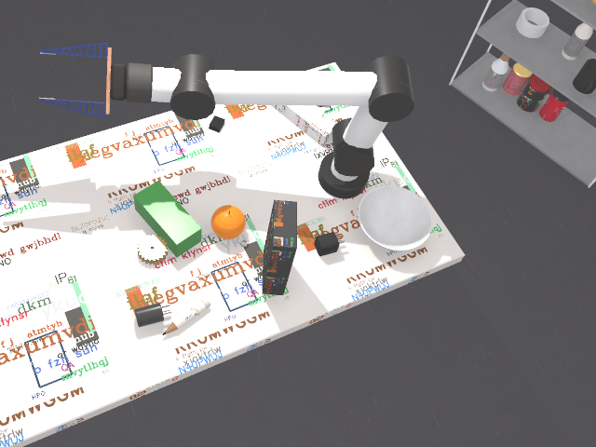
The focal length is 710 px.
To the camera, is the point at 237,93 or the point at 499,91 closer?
the point at 237,93

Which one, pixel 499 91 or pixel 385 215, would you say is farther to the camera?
pixel 499 91

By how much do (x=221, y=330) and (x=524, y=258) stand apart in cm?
145.6

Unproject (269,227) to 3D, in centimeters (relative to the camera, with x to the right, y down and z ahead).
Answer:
(-4.8, 0.7, 121.1)

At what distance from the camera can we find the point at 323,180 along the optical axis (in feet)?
4.532

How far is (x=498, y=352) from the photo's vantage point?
2192 mm

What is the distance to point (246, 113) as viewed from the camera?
1.475 m

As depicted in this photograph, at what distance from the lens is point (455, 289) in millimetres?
2284

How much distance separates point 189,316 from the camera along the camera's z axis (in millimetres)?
1211

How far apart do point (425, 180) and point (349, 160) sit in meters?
1.240

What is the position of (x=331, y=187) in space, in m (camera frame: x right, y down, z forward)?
(0.065, -0.069, 1.374)

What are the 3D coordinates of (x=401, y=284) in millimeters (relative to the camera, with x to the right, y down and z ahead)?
(194, 114, 1339)

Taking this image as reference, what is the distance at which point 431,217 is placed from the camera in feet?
4.437

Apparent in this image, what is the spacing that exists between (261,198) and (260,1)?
1.684m

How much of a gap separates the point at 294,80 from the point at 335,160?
19.5 centimetres

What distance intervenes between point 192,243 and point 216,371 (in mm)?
846

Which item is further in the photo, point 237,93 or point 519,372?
point 519,372

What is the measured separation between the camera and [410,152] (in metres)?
2.543

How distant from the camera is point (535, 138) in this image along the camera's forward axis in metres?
2.645

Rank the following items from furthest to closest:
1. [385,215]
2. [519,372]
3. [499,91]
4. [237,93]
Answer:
1. [499,91]
2. [519,372]
3. [385,215]
4. [237,93]

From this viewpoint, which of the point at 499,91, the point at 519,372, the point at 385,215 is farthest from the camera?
the point at 499,91

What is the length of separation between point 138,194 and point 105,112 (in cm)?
18.0

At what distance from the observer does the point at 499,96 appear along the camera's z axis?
2.730 meters
